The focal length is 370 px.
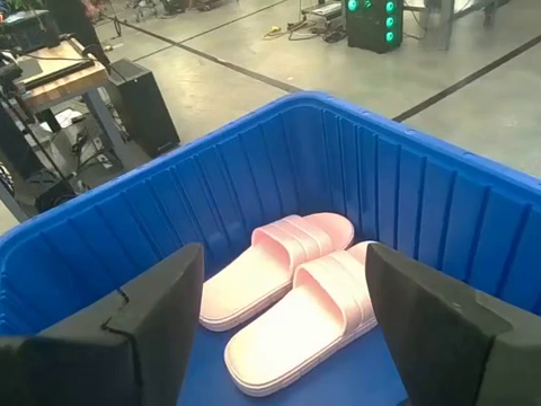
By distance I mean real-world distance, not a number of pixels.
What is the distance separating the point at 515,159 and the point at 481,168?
1789 mm

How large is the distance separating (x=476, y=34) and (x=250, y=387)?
339.5 centimetres

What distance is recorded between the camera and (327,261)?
1.534 feet

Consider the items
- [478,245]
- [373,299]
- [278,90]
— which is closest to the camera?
[373,299]

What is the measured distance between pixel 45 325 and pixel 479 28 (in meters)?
3.587

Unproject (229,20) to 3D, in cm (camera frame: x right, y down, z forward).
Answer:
(-55.8, -245.4, 487.4)

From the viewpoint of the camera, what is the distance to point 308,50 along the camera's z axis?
11.316ft

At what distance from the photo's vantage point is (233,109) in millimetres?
2768

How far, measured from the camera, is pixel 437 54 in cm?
280.4

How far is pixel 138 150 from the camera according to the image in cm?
255.7

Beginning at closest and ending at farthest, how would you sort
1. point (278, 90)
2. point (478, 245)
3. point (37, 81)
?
point (478, 245), point (37, 81), point (278, 90)

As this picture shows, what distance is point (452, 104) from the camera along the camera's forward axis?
2260 millimetres

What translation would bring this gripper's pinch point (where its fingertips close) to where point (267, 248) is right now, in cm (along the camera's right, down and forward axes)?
(-1.1, 4.7, 41.7)

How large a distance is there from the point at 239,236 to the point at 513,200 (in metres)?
0.354

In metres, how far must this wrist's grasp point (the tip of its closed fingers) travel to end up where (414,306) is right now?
0.038

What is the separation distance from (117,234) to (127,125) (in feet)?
7.658

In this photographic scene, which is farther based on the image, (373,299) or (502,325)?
(373,299)

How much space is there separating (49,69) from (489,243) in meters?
2.038

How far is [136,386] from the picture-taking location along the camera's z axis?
0.060m

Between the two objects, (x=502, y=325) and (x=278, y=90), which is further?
(x=278, y=90)

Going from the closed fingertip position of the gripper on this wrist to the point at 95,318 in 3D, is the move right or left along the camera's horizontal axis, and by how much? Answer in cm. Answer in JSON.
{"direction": "left", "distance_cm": 3.6}

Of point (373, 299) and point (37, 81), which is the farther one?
point (37, 81)

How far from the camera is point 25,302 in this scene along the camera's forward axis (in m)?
0.372

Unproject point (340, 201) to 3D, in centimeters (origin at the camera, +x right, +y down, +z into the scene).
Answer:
(10.3, -0.3, 53.9)

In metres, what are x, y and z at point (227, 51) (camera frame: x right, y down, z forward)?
(-0.471, -1.635, 3.906)

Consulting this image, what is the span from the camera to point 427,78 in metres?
2.557

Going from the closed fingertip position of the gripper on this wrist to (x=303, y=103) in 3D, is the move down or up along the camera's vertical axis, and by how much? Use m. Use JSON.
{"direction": "up", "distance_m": 0.153}
